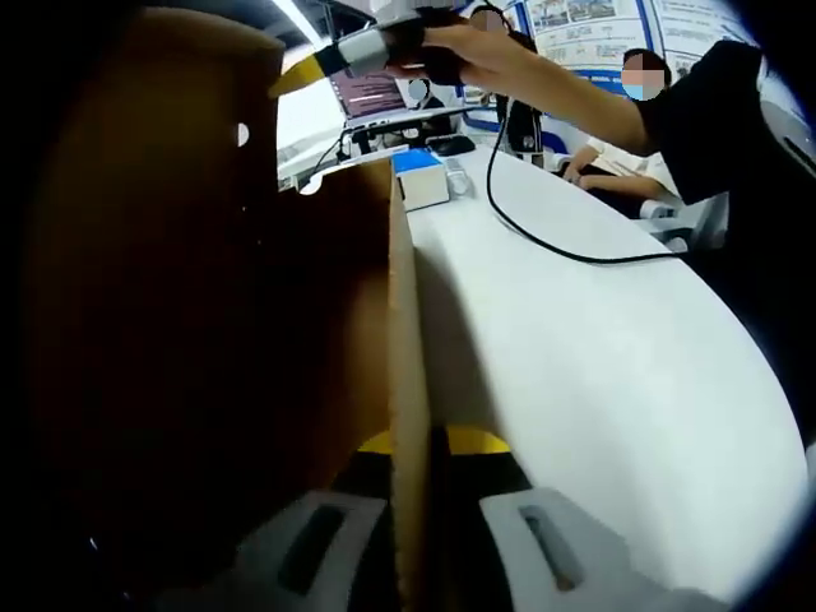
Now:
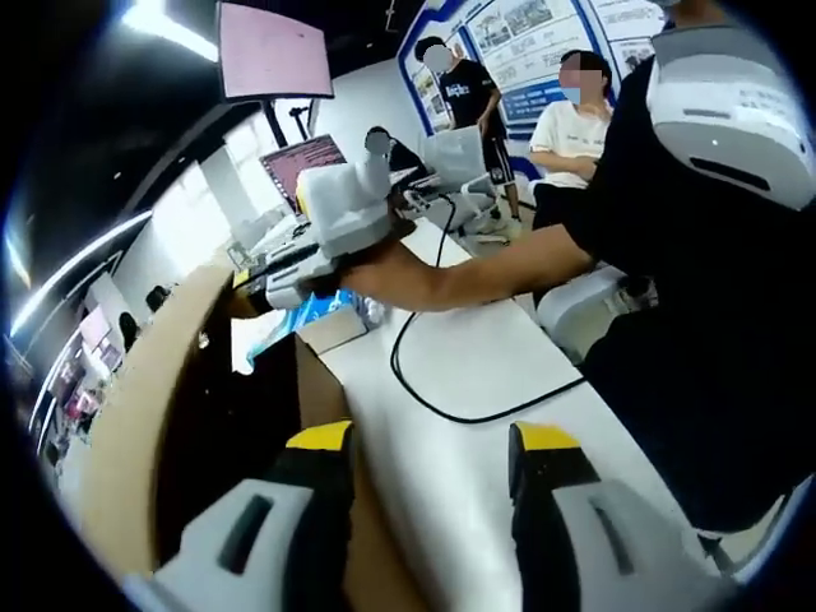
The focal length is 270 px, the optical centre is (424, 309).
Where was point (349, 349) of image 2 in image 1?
[431, 213]
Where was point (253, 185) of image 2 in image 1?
hidden
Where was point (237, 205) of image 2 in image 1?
hidden
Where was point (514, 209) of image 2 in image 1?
hidden
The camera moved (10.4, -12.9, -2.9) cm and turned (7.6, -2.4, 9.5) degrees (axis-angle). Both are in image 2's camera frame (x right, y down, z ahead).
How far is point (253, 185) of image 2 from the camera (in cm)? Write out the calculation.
Same point in image 1: hidden, so can't triangulate
Depth by eye ~ 348.5 cm
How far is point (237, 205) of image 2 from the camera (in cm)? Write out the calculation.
Same point in image 1: hidden, so can't triangulate
Depth by eye ~ 351.2 cm
